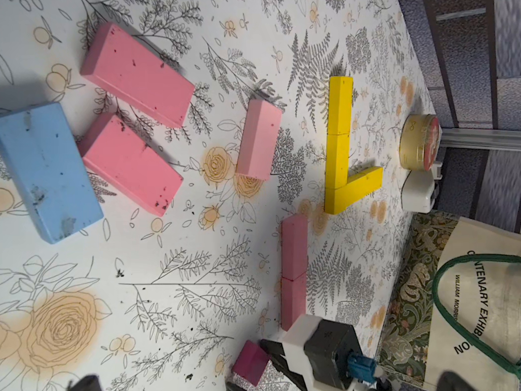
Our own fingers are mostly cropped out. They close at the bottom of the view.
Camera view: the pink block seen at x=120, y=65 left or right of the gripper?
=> left
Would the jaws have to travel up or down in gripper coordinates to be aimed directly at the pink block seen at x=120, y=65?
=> up
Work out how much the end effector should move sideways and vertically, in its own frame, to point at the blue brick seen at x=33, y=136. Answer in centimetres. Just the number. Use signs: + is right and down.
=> -10.6, -4.1
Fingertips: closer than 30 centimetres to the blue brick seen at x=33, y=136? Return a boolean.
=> True
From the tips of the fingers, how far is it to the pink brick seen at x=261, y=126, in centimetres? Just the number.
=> 21.0
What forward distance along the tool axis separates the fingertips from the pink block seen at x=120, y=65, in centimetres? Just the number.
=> 12.9
